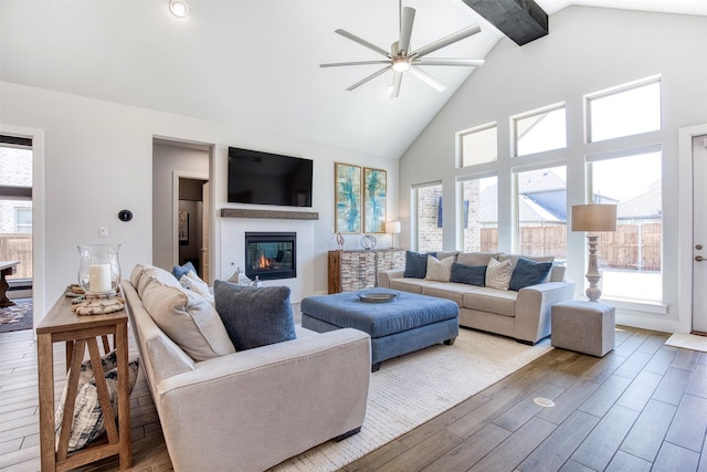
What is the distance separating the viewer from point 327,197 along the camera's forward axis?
6.03 m

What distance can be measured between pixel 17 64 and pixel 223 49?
2052 millimetres

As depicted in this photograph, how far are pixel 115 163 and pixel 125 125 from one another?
0.50 meters

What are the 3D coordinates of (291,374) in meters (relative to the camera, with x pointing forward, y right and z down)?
(1.54, -0.29, 0.65)

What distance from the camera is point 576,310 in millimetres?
3146

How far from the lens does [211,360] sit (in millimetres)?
1494

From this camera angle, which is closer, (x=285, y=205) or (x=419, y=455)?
(x=419, y=455)

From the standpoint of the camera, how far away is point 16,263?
5.44 metres

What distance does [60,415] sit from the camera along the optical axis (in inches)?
63.7

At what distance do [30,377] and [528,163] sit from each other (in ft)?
20.5

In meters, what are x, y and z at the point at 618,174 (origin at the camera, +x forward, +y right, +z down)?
(4.31, 3.46, -0.81)

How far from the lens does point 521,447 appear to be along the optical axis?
1.77m

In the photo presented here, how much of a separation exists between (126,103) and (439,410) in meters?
4.81

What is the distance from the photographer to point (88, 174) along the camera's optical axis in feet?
12.9

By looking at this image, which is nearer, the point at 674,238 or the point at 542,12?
the point at 674,238

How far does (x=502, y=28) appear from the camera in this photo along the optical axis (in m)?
4.59

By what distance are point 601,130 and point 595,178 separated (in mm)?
637

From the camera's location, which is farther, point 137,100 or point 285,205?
point 285,205

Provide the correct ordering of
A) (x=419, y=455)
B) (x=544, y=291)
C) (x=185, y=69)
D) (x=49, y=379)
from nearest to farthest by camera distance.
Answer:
(x=49, y=379)
(x=419, y=455)
(x=544, y=291)
(x=185, y=69)

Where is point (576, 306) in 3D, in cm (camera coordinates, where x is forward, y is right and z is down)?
(318, 215, 68)

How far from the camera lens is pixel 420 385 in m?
2.50

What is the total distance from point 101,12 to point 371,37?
302 cm

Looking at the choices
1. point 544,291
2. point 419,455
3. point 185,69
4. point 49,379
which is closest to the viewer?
point 49,379
